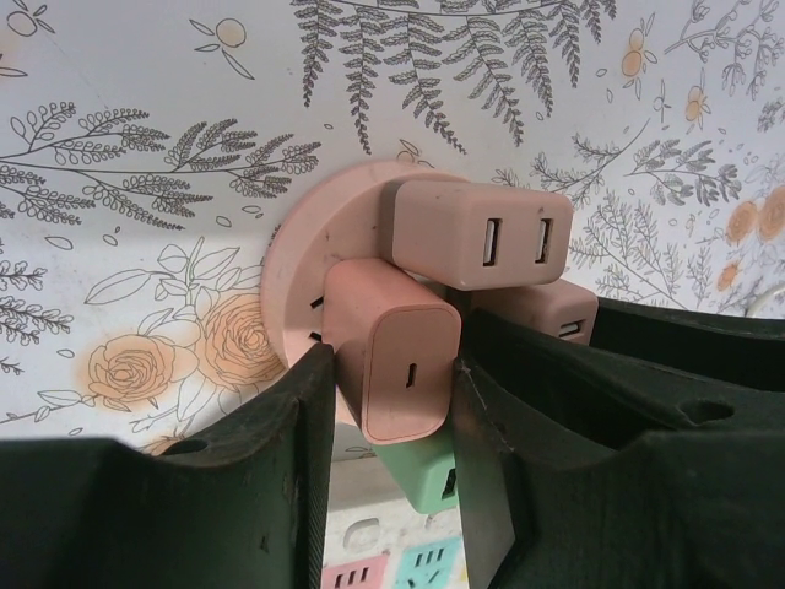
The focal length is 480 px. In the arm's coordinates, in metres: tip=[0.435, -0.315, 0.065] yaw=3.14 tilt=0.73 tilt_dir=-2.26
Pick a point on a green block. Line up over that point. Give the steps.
Green block: at (421, 465)
Spot straight below the gripper: (391, 355)
Error right in the picture ≈ -0.002 m
Error up in the picture ≈ -0.027 m
Picture right, in the arm's axes = (cos(yaw), sin(yaw)) = (cos(3.14), sin(3.14)) = (-1.000, 0.002)
Picture up, in the arm's axes = (-sin(yaw), cos(yaw)) = (-0.002, -1.000)
Move = error right × picture right + error up × picture up = -0.002 × (-1.000, 0.002) + (-0.027) × (-0.002, -1.000) = (0.002, 0.027) m
Target = tip + move = (0.435, -0.315) + (0.002, 0.027) = (0.437, -0.288) m
Distance to move = √(0.002² + 0.027²) = 0.027 m
Lined up before the move (within 0.02 m)? 0.027 ≥ 0.02, so no
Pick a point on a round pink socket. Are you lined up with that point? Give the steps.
Round pink socket: at (331, 227)
Spot straight below the gripper: (391, 355)
Error right in the picture ≈ -0.009 m
Error up in the picture ≈ 0.037 m
Picture right, in the arm's axes = (cos(yaw), sin(yaw)) = (cos(3.14), sin(3.14)) = (-1.000, 0.002)
Picture up, in the arm's axes = (-sin(yaw), cos(yaw)) = (-0.002, -1.000)
Move = error right × picture right + error up × picture up = -0.009 × (-1.000, 0.002) + 0.037 × (-0.002, -1.000) = (0.009, -0.037) m
Target = tip + move = (0.435, -0.315) + (0.009, -0.037) = (0.444, -0.352) m
Distance to move = √(0.009² + (-0.037)²) = 0.038 m
Lined up (within 0.02 m)? 0.038 ≥ 0.02, so no
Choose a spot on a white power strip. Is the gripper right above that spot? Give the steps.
White power strip: at (394, 546)
Spot straight below the gripper: (391, 355)
Error right in the picture ≈ 0.016 m
Error up in the picture ≈ -0.111 m
Picture right, in the arm's axes = (cos(yaw), sin(yaw)) = (cos(3.14), sin(3.14)) = (-1.000, 0.002)
Picture up, in the arm's axes = (-sin(yaw), cos(yaw)) = (-0.002, -1.000)
Move = error right × picture right + error up × picture up = 0.016 × (-1.000, 0.002) + (-0.111) × (-0.002, -1.000) = (-0.016, 0.111) m
Target = tip + move = (0.435, -0.315) + (-0.016, 0.111) = (0.419, -0.204) m
Distance to move = √((-0.016)² + 0.111²) = 0.112 m
Lined up (within 0.02 m)? 0.112 ≥ 0.02, so no
